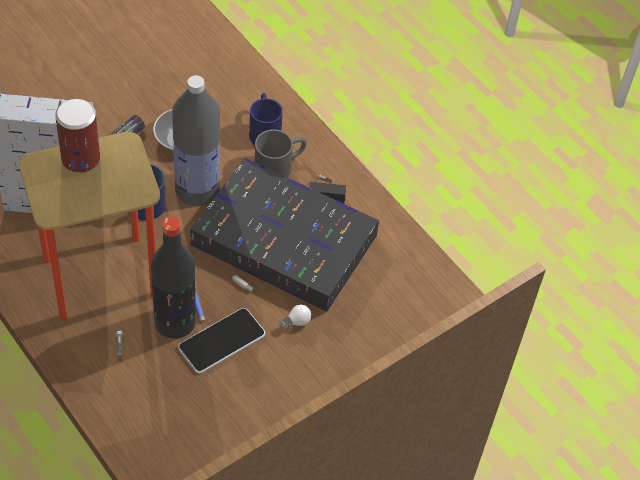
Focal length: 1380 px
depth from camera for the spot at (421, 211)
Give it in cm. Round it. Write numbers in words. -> three hundred fifty-four centimetres
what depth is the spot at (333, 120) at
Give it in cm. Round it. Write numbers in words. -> three hundred seventy-one centimetres
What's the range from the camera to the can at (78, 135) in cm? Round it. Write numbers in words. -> two hundred twenty-seven centimetres
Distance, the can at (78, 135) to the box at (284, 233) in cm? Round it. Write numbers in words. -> fifty centimetres
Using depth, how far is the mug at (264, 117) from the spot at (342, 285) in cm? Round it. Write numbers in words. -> forty-three centimetres
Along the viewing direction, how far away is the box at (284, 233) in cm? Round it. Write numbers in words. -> two hundred sixty-one centimetres
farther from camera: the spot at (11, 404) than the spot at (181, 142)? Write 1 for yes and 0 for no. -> 1
